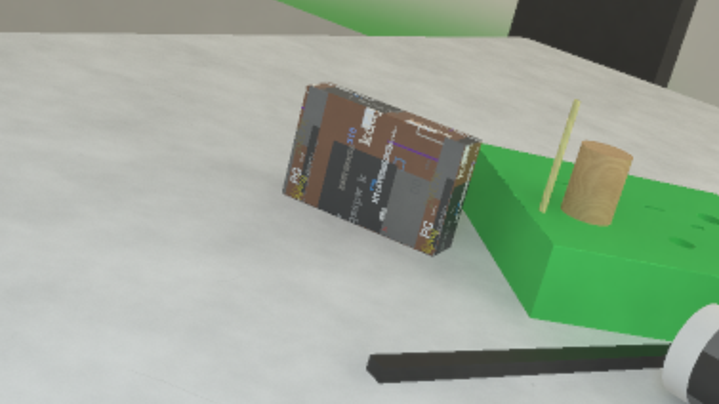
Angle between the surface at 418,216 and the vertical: 0°
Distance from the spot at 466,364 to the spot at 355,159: 7.5 in
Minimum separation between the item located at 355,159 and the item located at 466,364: 4.7 in
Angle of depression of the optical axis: 18°
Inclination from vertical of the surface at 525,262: 0°
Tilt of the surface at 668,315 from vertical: 0°
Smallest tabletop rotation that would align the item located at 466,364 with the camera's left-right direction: 28°
